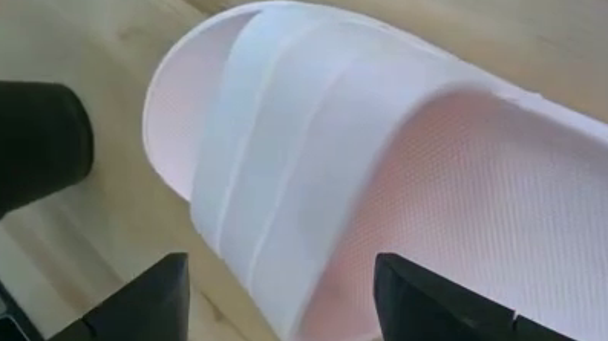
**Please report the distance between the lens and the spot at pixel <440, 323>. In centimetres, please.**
8.1

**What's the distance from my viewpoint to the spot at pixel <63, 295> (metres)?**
0.356

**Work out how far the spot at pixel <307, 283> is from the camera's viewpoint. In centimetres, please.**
14.0

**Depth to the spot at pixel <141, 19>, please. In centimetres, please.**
24.2

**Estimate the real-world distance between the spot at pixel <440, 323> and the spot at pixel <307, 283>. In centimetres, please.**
6.3

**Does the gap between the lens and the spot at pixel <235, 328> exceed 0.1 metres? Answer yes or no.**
Yes

